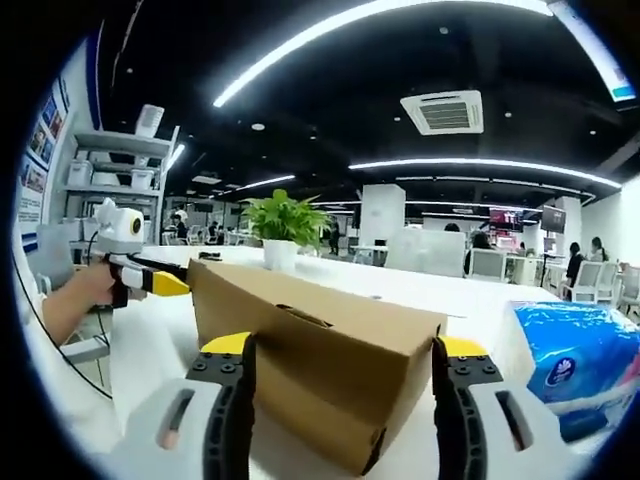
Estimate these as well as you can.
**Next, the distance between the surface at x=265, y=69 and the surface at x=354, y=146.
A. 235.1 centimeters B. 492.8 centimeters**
A

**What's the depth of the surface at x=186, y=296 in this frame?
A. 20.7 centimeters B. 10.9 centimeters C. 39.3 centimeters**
C

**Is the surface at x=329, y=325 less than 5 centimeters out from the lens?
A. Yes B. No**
B

